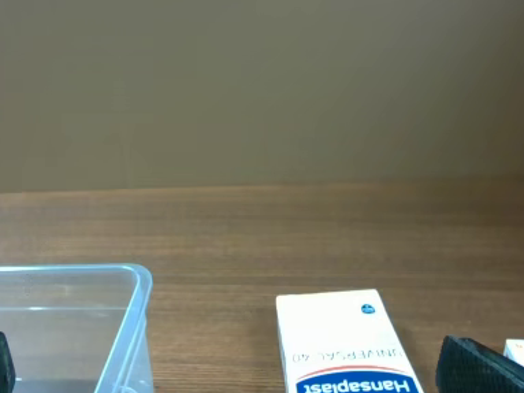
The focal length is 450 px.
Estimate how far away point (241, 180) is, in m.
0.638
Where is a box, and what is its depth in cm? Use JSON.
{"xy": [348, 373], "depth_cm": 27.9}
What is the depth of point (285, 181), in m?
0.635
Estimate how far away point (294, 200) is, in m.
0.588
